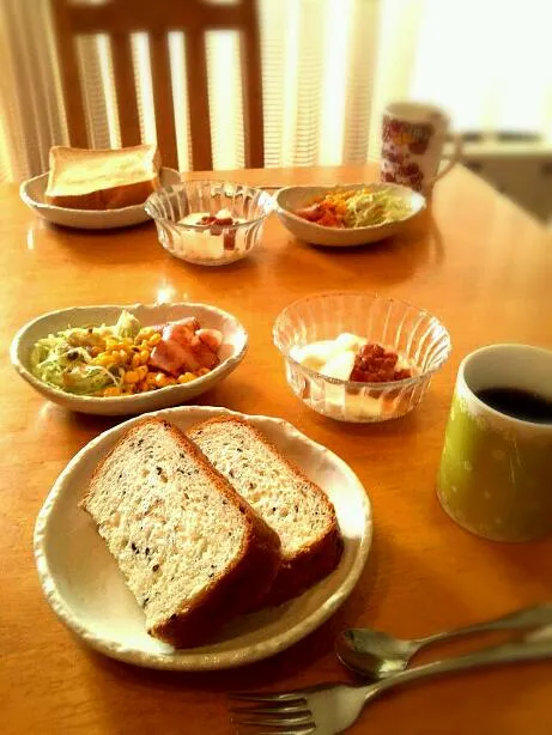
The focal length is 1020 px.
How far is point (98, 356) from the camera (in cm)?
76.4
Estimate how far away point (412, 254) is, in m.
1.009
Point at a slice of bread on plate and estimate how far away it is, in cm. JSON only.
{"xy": [180, 533], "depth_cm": 60.3}
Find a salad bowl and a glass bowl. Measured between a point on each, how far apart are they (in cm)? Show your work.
Salad bowl: at (146, 320), depth ~ 82.8 cm
Glass bowl: at (370, 327), depth ~ 82.4 cm
Gap in the image plane ~ 18.2 cm
Depth gap = 82.8 - 82.4 = 0.4 cm
Distance = sqrt(gap in the image plane**2 + depth gap**2) = sqrt(18.2**2 + 0.4**2) = 18.2 cm
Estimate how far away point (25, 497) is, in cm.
67.0
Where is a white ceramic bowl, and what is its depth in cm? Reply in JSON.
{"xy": [119, 609], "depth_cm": 59.1}
